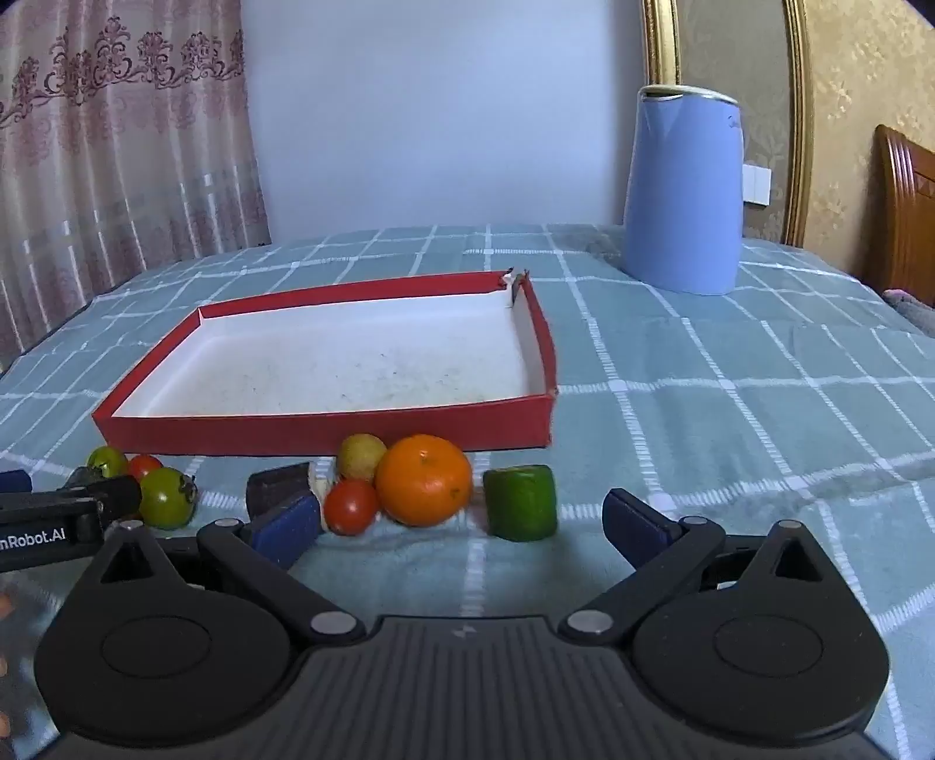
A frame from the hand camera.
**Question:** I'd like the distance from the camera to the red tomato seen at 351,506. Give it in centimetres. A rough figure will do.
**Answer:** 19 centimetres, roughly.

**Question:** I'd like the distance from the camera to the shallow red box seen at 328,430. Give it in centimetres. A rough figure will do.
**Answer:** 23 centimetres, roughly.

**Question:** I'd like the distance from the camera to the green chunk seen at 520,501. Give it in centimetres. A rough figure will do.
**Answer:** 17 centimetres, roughly.

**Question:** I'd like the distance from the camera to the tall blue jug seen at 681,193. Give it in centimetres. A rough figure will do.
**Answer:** 38 centimetres, roughly.

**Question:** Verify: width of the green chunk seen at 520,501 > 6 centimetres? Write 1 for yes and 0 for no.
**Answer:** 0

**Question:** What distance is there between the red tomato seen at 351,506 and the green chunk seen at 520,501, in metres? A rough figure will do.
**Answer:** Estimated: 0.08 metres.

